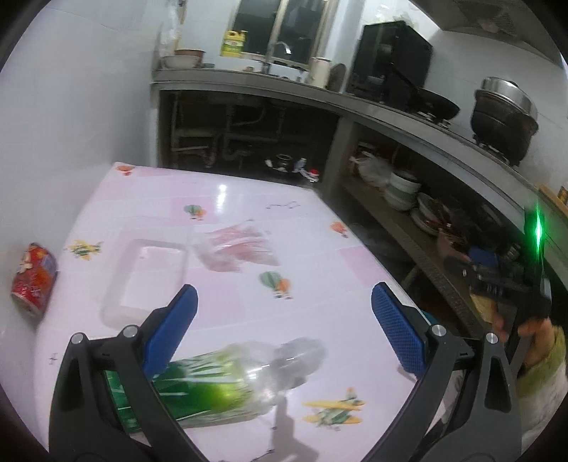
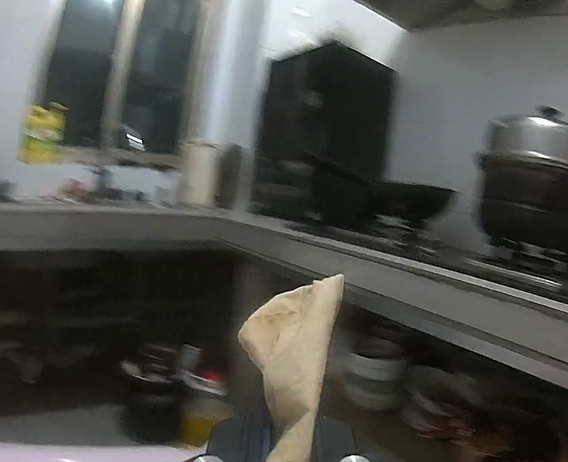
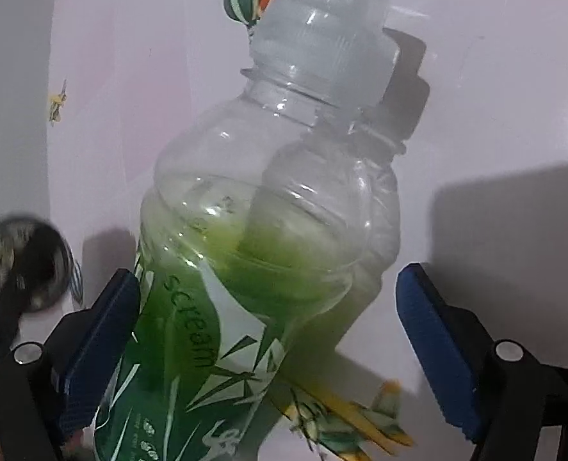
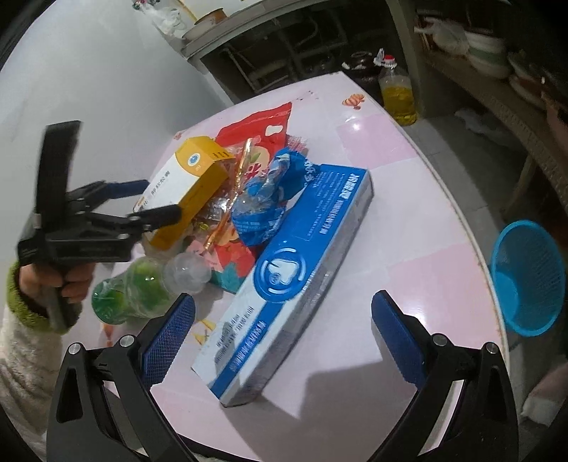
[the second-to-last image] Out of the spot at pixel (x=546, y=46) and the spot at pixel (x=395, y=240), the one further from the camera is the spot at pixel (x=395, y=240).
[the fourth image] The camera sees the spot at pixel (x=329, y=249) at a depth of 141 mm.
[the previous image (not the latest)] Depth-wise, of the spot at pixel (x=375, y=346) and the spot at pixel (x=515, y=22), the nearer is the spot at pixel (x=515, y=22).
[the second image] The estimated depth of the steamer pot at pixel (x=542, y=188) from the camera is 621 mm.
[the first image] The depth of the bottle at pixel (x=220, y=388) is 122 mm.
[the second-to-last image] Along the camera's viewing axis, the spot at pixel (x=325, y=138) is 111 mm out.
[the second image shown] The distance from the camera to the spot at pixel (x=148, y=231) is 1142 mm.
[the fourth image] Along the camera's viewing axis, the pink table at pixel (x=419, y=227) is 149 mm out.
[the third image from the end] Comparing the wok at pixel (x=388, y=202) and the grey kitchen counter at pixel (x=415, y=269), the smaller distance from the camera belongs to the grey kitchen counter.
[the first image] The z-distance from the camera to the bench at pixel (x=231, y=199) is 458 mm.
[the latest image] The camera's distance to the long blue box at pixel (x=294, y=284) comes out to 137 mm.
